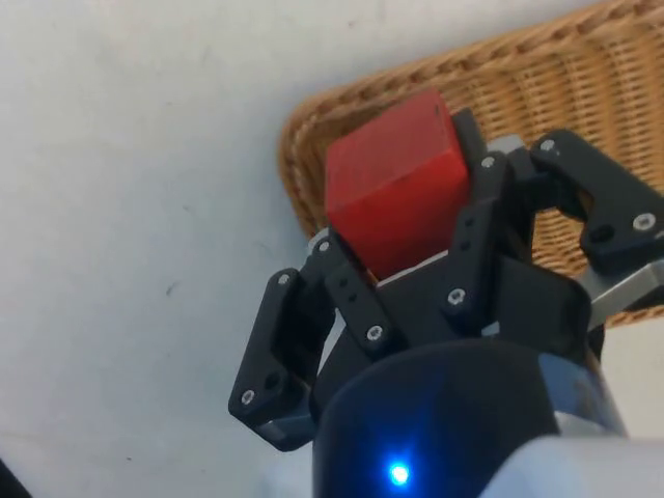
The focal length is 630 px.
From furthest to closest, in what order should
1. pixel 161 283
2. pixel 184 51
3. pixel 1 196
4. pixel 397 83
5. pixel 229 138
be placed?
1. pixel 161 283
2. pixel 1 196
3. pixel 229 138
4. pixel 184 51
5. pixel 397 83

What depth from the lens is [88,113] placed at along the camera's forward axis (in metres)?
0.37

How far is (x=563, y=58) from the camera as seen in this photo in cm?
33.8

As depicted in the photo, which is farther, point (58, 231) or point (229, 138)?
point (58, 231)

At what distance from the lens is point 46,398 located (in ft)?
1.74

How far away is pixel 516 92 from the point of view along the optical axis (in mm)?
350

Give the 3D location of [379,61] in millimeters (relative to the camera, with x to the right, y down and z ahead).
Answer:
(25, -110, 351)

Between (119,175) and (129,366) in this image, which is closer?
(119,175)

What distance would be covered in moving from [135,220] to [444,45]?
0.22 meters

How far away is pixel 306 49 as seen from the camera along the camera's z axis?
13.70 inches

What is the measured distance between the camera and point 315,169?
0.33 meters

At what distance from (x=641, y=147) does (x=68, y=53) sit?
0.33 meters

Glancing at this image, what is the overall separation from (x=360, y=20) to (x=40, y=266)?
277 millimetres

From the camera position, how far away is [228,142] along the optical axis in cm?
38.3

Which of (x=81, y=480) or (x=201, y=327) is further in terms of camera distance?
(x=81, y=480)

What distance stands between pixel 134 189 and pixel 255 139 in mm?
88

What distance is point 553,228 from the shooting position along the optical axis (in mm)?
397

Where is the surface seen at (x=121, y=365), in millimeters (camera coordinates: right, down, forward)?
(-168, 84, 504)

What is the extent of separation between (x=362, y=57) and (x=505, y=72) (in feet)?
0.26

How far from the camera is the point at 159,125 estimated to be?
1.236ft

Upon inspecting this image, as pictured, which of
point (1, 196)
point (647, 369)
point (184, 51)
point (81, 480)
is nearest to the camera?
point (184, 51)

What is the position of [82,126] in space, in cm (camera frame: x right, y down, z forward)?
(-15.0, -8.0, 37.9)

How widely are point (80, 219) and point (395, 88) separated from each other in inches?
9.34
